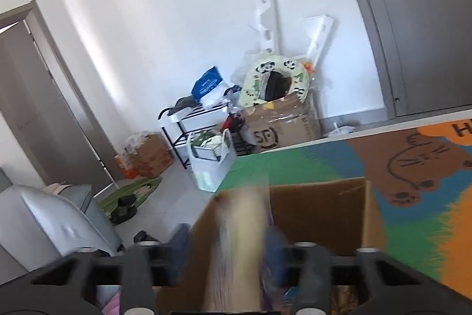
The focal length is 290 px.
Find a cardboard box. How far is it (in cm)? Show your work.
Pixel: (281, 123)
Edge pixels: (250, 131), (314, 114)
Size in pixels = √((314 − 250)² + (131 − 114)²) = 66 px
True size ≈ 40.4 cm
Depth = focal length × true size / size in pixels = 290 × 40.4 / 66 = 177.5 cm
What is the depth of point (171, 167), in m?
2.533
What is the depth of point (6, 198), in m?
0.661
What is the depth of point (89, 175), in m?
2.598
